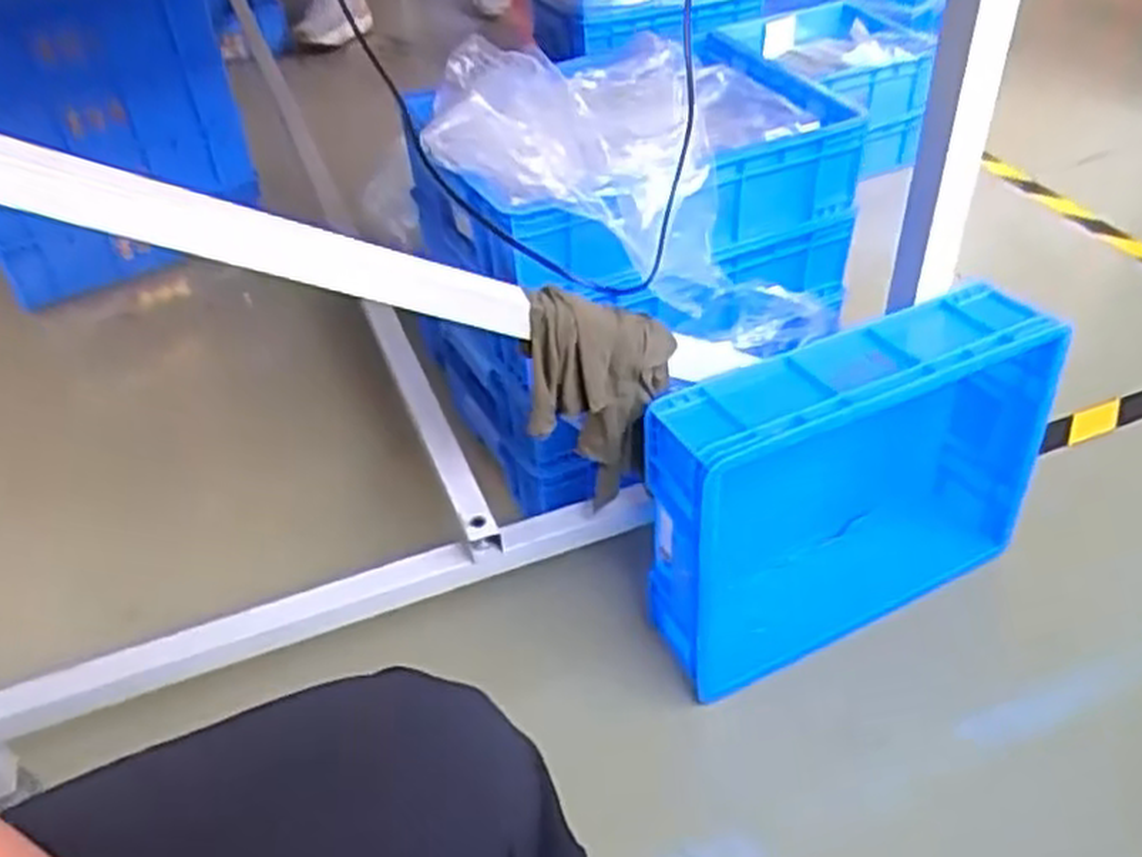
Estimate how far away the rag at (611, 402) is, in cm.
85.6
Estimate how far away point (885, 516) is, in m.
0.89
